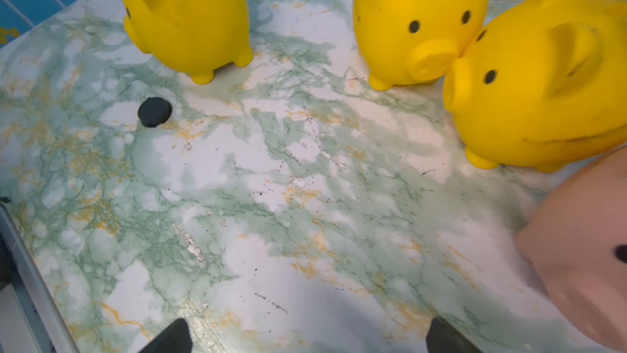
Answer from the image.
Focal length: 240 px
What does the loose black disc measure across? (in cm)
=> 3.5
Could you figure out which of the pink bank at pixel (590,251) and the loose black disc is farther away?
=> loose black disc
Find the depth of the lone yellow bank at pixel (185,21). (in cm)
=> 21.7
